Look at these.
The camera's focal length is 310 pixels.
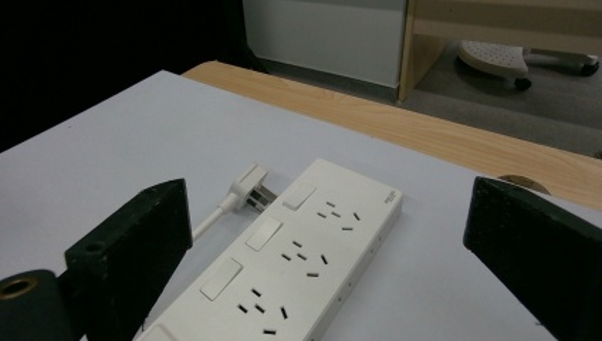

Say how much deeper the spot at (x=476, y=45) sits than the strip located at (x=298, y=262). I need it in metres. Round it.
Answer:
1.4
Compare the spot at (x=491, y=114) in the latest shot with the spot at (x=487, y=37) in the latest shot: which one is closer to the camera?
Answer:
spot at (x=487, y=37) in the latest shot
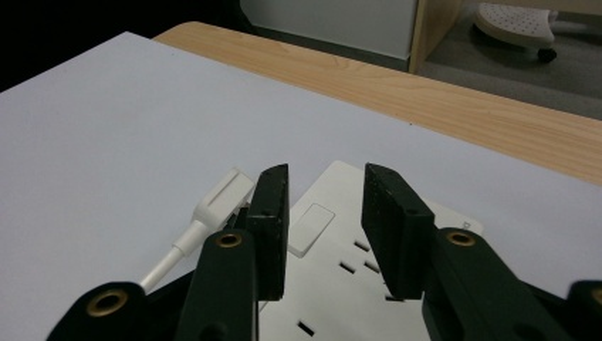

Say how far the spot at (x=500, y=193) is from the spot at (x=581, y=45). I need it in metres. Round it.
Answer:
1.8
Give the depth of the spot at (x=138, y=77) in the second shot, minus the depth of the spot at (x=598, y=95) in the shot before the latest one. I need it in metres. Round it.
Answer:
-1.0
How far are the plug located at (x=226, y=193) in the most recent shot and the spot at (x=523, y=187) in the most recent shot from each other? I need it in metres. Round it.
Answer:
0.2
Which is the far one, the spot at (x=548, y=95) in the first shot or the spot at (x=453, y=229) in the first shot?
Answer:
spot at (x=548, y=95) in the first shot
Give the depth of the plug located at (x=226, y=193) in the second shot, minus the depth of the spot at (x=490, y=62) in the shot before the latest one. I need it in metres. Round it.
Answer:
-1.3
